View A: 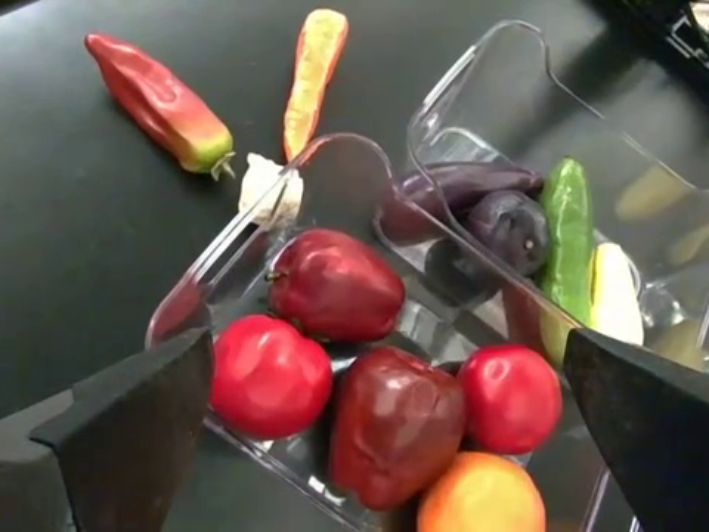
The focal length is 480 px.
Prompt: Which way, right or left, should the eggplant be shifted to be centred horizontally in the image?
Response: left

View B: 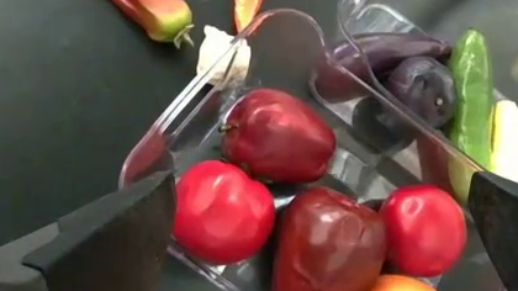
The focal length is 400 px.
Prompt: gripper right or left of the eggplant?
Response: left

